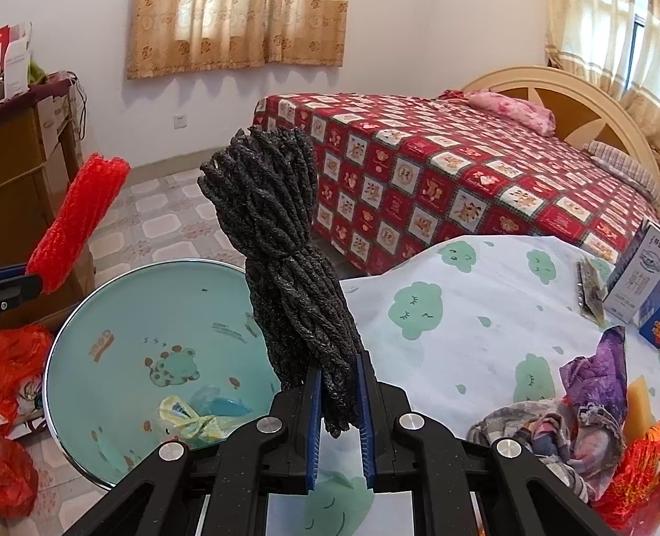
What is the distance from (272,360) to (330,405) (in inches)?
1.14

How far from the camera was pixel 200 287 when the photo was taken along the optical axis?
1.010ft

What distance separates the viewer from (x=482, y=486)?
0.058 m

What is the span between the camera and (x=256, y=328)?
0.309m

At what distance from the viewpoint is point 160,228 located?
1398mm

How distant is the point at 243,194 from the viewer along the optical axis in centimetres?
11.0

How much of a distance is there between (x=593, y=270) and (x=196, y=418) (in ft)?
1.818

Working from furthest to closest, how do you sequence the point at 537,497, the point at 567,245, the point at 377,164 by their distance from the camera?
1. the point at 377,164
2. the point at 567,245
3. the point at 537,497

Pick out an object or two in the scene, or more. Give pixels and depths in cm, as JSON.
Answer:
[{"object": "desk", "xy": [469, 317], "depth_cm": 25.2}]

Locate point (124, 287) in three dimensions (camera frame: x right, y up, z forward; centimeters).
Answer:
(-20.2, -1.6, 26.7)

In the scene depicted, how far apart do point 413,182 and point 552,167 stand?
1.980 feet

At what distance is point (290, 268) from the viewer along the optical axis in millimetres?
115

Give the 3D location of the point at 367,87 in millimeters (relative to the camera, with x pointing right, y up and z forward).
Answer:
(315, 1576, 2447)

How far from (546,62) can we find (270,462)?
2.872 metres

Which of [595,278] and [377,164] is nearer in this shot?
[595,278]

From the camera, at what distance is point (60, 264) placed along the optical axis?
16.0 cm

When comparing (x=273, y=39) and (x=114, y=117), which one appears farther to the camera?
(x=273, y=39)

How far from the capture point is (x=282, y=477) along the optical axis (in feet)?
0.199
